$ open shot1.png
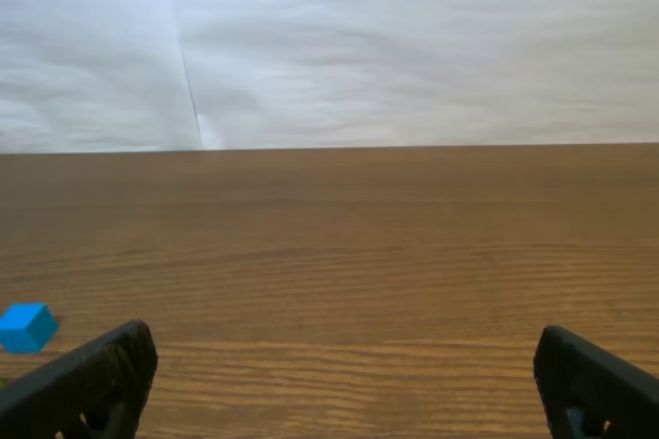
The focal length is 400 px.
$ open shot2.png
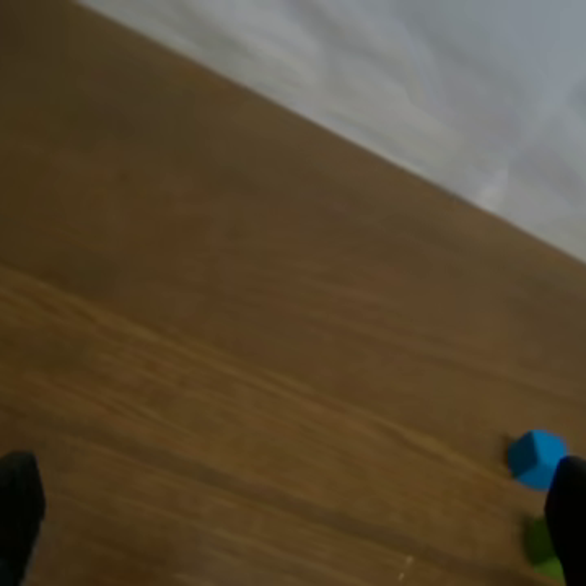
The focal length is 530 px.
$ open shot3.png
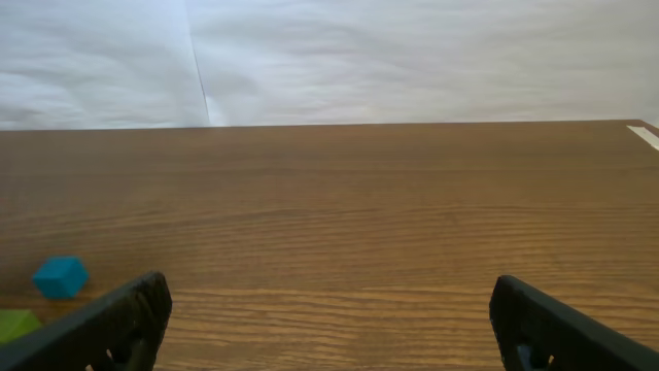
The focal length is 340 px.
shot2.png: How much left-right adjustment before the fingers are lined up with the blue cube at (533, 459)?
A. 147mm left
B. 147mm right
B
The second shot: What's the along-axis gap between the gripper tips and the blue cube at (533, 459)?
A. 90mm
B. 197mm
B
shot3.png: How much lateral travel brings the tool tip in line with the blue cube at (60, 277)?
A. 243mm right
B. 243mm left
B
